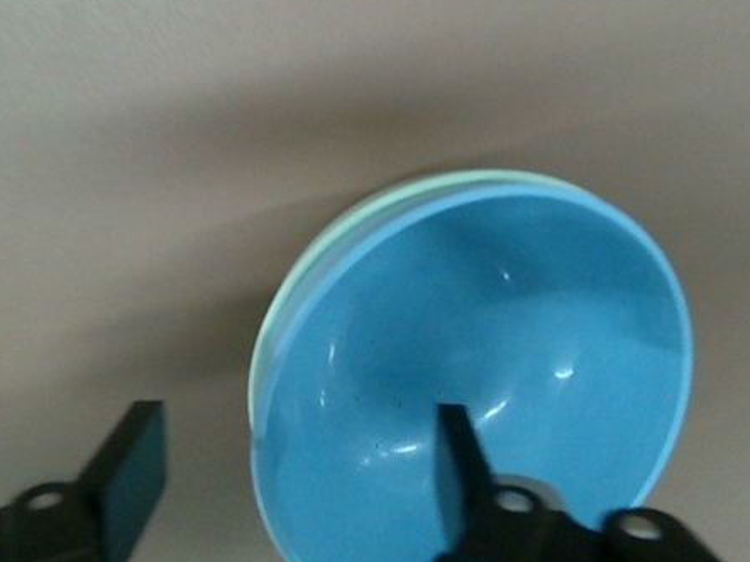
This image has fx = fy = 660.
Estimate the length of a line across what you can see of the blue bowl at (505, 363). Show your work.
Real size ≈ 13.3 cm
Edges: (250, 432), (684, 298)
Size in pixels = √((684 - 250)² + (432 - 298)²) = 454 px
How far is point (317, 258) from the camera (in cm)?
19.1
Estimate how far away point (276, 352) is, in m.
0.174
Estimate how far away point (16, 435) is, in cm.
23.1
